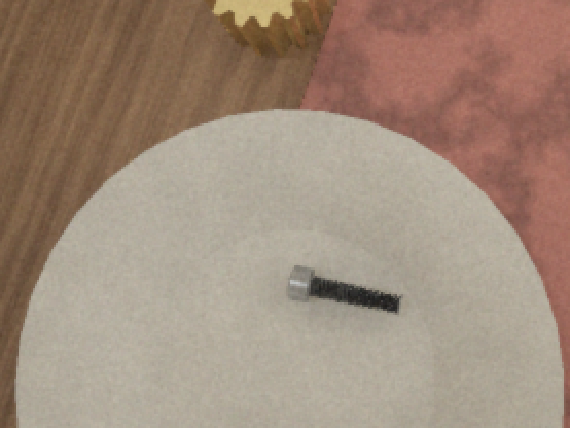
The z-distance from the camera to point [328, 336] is one hundred sixty-six millimetres.
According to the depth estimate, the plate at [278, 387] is one hundred sixty-seven millimetres from the camera.
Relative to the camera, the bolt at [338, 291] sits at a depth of one hundred fifty-nine millimetres.
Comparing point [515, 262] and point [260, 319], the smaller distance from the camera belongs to point [515, 262].
